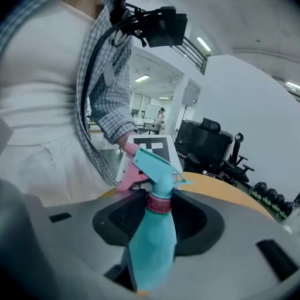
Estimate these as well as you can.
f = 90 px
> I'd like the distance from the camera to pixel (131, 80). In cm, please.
323.1 cm
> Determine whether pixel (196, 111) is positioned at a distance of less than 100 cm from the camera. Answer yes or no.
no
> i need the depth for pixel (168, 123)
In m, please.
2.436 m
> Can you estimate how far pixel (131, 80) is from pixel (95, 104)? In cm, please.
425.4 cm
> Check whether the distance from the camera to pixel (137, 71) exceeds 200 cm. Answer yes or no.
yes
